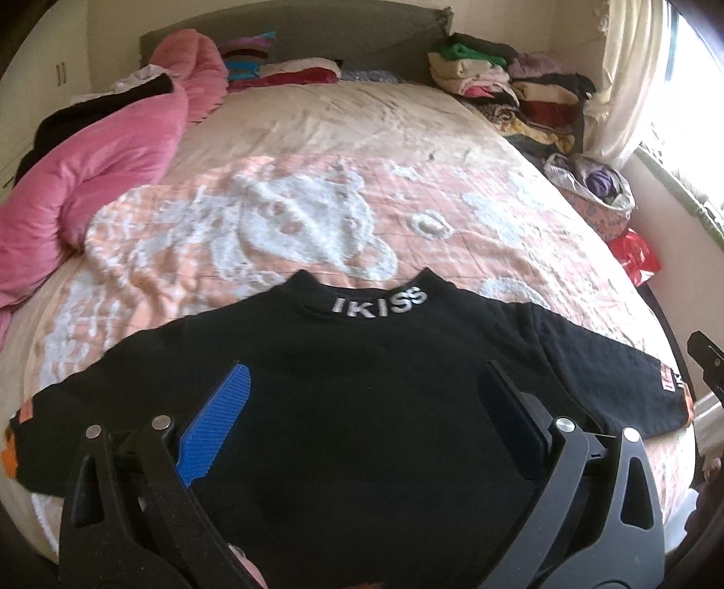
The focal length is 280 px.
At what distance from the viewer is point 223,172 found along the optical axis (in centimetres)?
42.7

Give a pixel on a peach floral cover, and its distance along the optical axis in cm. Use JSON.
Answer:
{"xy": [317, 218], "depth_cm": 36.0}

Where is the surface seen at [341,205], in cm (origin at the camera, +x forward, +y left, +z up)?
(38.5, 2.8, 12.0)

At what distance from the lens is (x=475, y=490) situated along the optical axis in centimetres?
15.7

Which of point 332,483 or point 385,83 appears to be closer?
point 332,483

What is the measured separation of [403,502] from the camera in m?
0.146

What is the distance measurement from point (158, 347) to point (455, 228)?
386mm

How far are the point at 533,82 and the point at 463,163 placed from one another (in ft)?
4.050

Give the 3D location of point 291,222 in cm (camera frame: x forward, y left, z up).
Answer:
(34.9, 9.1, 8.7)

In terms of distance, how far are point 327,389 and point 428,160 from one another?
52.6 centimetres

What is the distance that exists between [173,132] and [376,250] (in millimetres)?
557

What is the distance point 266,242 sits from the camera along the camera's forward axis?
322mm

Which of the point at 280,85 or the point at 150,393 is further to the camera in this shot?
the point at 280,85

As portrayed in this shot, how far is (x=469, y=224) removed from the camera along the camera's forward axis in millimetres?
386

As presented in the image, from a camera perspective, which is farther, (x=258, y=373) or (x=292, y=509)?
(x=258, y=373)

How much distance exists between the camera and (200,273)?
0.280m

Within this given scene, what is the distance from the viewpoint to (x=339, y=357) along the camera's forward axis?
8.74 inches

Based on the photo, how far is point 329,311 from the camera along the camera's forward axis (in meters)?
0.248

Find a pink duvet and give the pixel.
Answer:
[91,159]
